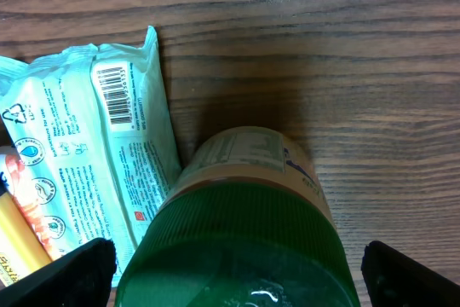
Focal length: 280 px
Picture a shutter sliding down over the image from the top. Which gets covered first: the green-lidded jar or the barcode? the barcode
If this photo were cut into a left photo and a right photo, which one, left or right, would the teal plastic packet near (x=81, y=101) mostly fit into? left
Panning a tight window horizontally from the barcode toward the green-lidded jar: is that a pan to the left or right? right
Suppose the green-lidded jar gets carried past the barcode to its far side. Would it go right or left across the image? left
